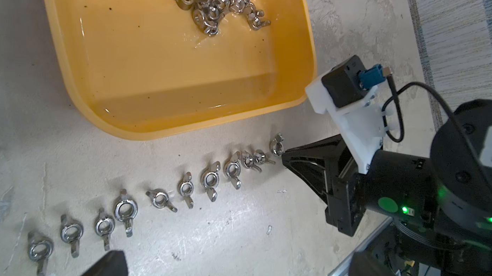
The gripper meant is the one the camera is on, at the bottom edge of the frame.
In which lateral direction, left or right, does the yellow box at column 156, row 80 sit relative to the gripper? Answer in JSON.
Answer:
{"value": "left"}
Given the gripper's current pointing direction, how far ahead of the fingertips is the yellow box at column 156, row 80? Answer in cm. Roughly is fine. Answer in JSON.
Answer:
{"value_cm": 18}
